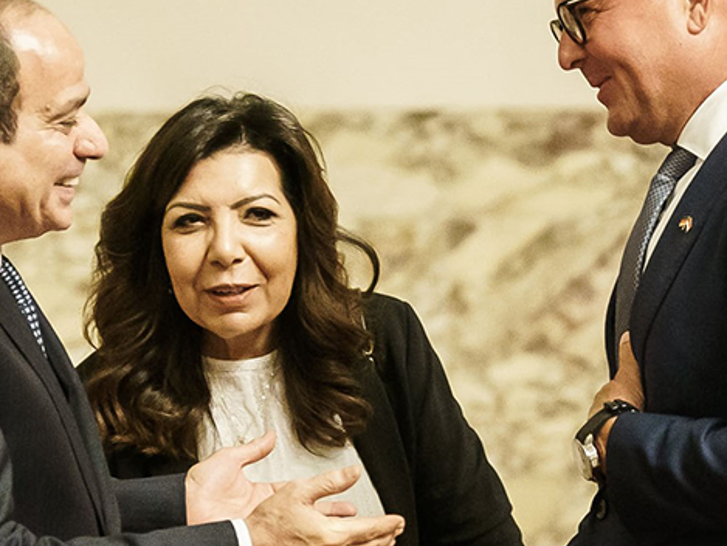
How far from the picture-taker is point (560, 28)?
3326mm

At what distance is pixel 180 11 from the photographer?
602 centimetres

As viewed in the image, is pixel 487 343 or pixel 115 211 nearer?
pixel 115 211

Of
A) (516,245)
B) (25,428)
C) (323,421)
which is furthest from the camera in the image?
(516,245)

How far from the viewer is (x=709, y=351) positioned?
9.42ft

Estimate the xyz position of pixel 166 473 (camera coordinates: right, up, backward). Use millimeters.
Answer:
(-409, -418, -3601)

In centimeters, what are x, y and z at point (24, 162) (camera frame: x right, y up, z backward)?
(-56, 18, -285)

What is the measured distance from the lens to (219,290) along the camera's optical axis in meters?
3.72

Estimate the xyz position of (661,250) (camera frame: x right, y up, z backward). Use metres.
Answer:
(0.50, 0.04, -2.99)

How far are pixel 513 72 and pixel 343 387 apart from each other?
2.43m

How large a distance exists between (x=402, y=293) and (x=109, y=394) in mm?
2358

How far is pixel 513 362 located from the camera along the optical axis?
5.94 m

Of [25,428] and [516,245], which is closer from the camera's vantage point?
[25,428]

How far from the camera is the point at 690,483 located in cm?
277

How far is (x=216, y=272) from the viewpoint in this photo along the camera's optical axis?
369cm

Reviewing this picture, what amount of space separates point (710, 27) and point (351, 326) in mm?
1114

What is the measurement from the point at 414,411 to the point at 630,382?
88 cm

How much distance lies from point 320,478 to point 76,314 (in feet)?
11.3

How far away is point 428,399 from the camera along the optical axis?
385 centimetres

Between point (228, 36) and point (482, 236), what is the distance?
3.67 feet

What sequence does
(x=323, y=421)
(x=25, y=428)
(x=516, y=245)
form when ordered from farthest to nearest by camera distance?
(x=516, y=245), (x=323, y=421), (x=25, y=428)

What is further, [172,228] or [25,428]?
[172,228]

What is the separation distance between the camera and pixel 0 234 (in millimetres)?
2917
